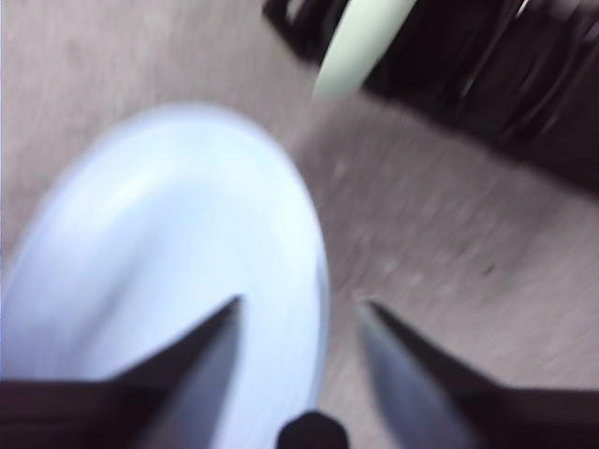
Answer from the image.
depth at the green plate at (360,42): 8.9 inches
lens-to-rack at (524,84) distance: 12.5 inches
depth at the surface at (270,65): 15.9 inches
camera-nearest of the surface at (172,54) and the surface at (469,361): the surface at (469,361)
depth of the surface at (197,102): 16.9 inches
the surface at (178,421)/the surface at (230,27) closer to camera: the surface at (178,421)
